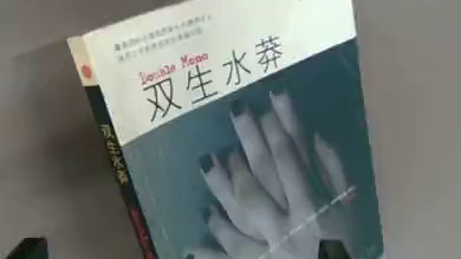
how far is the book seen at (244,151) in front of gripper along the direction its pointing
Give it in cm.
8.8 cm
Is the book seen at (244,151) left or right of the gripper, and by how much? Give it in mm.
25 mm to the right
